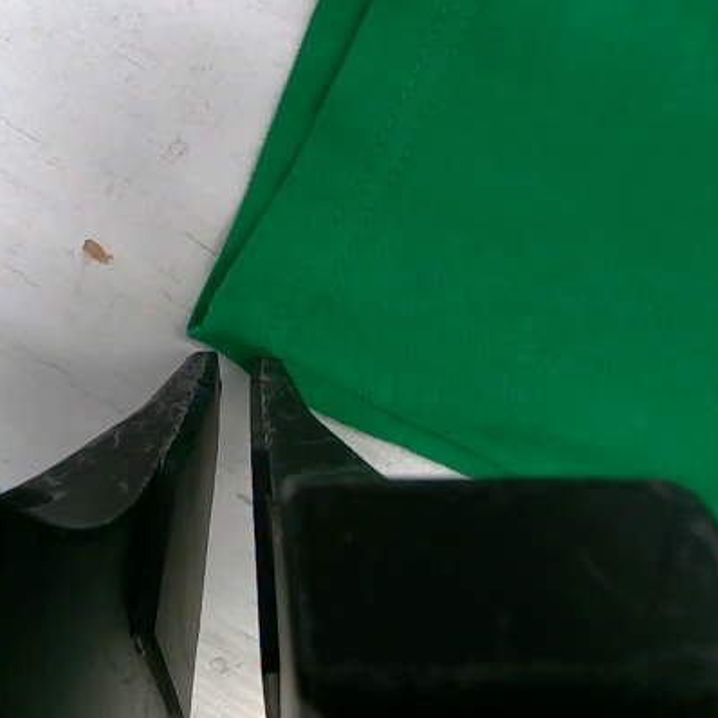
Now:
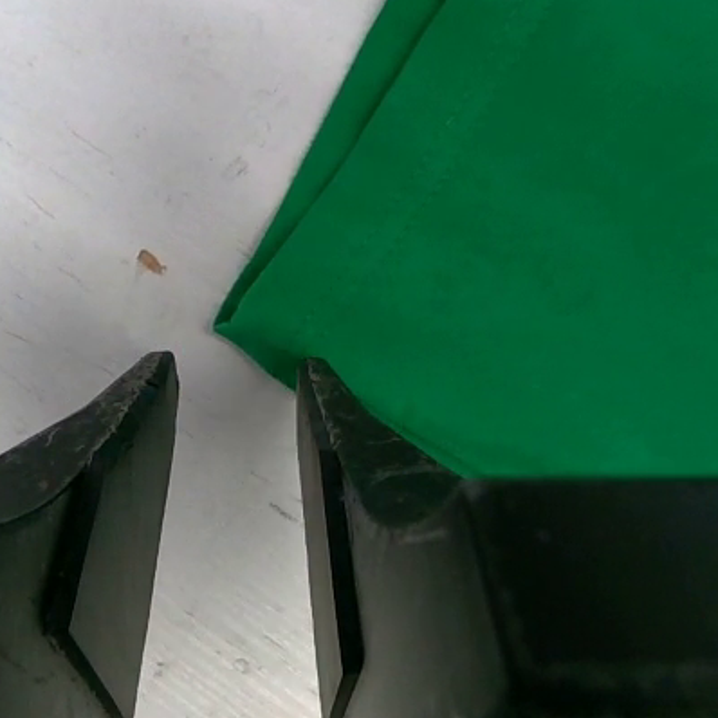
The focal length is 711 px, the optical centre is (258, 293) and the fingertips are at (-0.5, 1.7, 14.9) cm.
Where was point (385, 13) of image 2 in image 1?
out of view
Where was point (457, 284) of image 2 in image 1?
[427, 261]
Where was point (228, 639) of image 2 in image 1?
[203, 638]
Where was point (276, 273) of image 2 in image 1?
[245, 267]
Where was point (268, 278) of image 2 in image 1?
[237, 274]
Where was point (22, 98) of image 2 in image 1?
out of view
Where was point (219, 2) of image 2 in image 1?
out of view
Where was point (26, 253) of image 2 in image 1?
out of view
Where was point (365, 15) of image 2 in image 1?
out of view
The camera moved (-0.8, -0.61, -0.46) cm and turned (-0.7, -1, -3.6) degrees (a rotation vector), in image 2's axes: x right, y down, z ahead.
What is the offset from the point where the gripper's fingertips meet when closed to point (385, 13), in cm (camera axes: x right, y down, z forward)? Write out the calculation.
In image 1: out of view, so can't triangulate
Depth by eye ≈ 14.7 cm
Right of the camera = (x - centre x) * depth / focal length = (385 - 258) * 14.7 / 711 = 2.6 cm
Down from the camera = (y - centre y) * depth / focal length = (13 - 293) * 14.7 / 711 = -5.8 cm
From the fingertips = (right, down, depth) - fingertips = (2.6, -5.8, 14.7) - (-0.5, 1.7, 14.9) = (3.1, -7.5, -0.2) cm
If I closed now, would that point be between the fingertips? no
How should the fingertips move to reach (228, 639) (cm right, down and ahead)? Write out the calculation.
In image 1: (203, 638)
Lens distortion: small
With the camera's turn undone = (203, 638) rotated by (0.7, 1, 3.6) degrees = (195, 623)
Shift in x = 195 - 228 = -33 px
Pixels from centre = 195 - 258 = -63 px
Depth = (focal length * move right - pixels from centre * move ahead) / shift = (711 * (-0.8) - (-63) * (-0.46)) / (-33) = (-568.8 - 28.98) / (-33) = -597.78 / (-33) = 18.1 cm
Right of the camera = (x - centre x) * depth / focal length = (228 - 258) * 18.1 / 711 = -0.8 cm
Down from the camera = (y - centre y) * depth / focal length = (639 - 293) * 18.1 / 711 = 8.8 cm
From the fingertips = (right, down, depth) - fingertips = (-0.8, 8.8, 18.1) - (-0.5, 1.7, 14.9) = (-0.3, 7.1, 3.2) cm
If I closed now, would that point be between the fingertips? no
